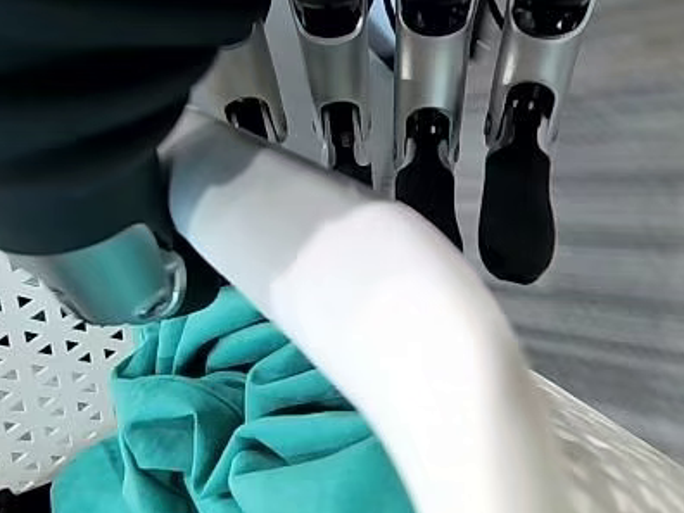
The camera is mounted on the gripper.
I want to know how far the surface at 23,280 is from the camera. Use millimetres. That's 199 millimetres.
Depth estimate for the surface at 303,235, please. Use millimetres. 67 millimetres, roughly.
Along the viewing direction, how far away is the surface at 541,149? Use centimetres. Estimated at 12.3 centimetres.
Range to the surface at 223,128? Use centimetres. It's roughly 8.3 centimetres from the lens.
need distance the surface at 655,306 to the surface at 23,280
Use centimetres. It comes to 60.5 centimetres.
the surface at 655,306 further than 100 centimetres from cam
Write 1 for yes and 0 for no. 0
